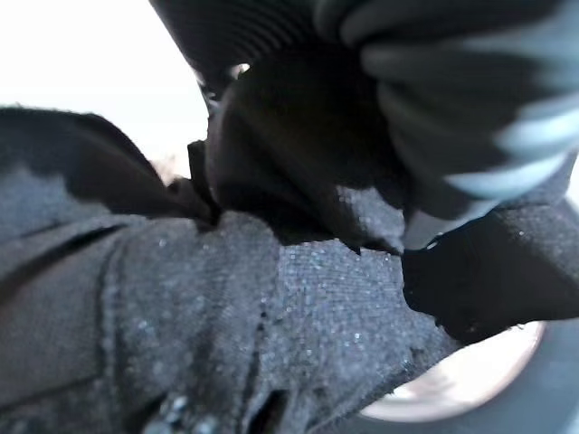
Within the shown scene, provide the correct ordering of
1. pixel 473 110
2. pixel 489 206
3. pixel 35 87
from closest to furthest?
pixel 473 110
pixel 489 206
pixel 35 87

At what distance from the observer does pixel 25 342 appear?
6.8cm

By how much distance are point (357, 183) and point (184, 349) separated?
6.1 cm

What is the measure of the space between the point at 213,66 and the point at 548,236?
0.393 ft

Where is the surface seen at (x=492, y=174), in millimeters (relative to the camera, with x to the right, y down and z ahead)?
(48, -15, 70)

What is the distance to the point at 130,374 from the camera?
0.225ft

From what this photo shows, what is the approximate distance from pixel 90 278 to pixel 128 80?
0.173m

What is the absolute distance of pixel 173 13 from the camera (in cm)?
6.9

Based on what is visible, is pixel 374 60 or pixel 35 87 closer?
pixel 374 60

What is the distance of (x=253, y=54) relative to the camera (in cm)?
8.1

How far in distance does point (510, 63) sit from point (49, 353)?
0.112m

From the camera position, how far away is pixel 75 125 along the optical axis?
96mm

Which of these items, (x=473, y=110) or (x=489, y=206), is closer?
(x=473, y=110)

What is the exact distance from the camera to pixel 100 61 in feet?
0.598

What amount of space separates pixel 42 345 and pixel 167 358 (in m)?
0.029

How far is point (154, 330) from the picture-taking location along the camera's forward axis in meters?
0.072

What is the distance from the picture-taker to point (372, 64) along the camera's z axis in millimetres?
61

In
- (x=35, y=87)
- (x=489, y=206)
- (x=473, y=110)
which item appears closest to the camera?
(x=473, y=110)

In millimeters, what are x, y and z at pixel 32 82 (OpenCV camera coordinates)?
(-158, -91, 169)

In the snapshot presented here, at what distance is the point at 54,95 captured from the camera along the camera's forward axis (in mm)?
175

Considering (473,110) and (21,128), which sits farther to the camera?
(21,128)

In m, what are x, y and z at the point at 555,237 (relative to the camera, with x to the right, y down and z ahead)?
(0.085, 0.001, 0.093)
